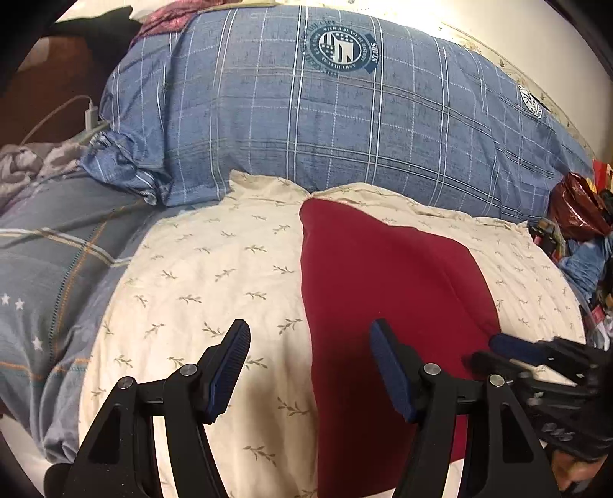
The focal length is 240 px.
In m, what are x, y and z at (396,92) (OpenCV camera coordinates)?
(0.176, -0.339, 0.362)

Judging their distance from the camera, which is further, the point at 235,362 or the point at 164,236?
the point at 164,236

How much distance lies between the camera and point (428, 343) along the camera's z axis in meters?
0.16

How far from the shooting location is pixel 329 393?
0.14 metres

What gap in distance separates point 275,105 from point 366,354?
16.82 inches

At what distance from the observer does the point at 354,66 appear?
0.34 m

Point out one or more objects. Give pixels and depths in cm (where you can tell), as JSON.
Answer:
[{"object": "folded dark red garment", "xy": [387, 287], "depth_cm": 19.3}, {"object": "grey-blue blanket", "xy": [50, 268]}, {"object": "white charger cable", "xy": [90, 111]}, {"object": "round crest", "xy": [338, 48]}]

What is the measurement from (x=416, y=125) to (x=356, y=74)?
0.519 ft

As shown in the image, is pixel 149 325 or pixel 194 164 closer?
pixel 149 325

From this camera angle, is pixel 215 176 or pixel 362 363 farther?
pixel 215 176

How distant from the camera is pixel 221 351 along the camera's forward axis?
0.09 metres

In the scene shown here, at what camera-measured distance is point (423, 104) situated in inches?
14.53

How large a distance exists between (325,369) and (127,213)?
16.28 inches

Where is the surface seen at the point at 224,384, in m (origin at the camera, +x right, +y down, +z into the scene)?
(-0.032, 0.047, 0.077)

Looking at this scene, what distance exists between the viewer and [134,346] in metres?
0.18

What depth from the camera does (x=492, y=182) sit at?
1.366ft

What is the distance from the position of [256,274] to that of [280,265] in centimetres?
3.1

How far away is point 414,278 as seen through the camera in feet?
0.66
